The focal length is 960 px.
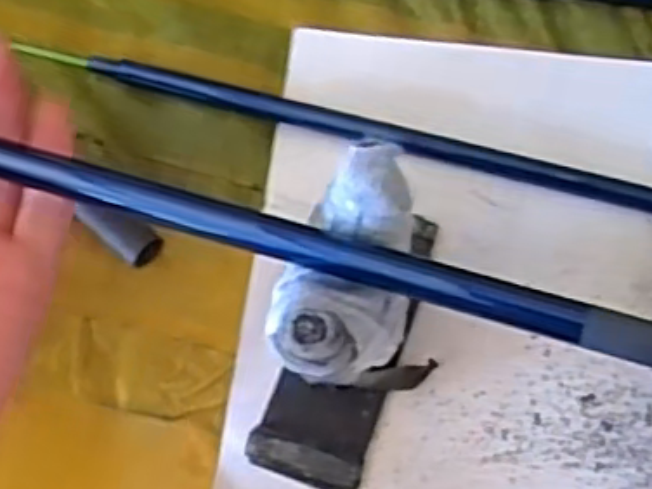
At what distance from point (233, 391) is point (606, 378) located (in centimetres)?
13.7

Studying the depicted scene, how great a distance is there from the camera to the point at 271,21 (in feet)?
1.34

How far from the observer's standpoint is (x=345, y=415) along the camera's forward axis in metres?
0.34

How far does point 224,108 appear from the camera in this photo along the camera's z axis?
1.295 feet

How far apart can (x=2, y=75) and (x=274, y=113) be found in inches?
4.52

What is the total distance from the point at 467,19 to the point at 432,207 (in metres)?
0.09

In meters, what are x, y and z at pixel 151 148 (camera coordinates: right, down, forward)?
(-0.069, -0.037, 0.387)

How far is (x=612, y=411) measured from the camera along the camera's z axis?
13.61 inches

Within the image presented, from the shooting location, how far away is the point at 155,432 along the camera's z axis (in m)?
0.35

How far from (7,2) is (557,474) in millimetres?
288

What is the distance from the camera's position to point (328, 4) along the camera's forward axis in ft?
1.35

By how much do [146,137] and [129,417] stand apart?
0.367 feet

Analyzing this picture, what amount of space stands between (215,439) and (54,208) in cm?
10.0

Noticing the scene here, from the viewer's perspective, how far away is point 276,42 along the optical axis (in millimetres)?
403

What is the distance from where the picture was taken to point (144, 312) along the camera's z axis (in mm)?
366

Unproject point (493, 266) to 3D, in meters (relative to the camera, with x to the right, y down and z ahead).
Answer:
(0.064, 0.009, 0.370)

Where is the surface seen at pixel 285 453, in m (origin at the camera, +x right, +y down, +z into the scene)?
(-0.014, 0.074, 0.338)

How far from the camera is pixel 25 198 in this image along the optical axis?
31.7 cm
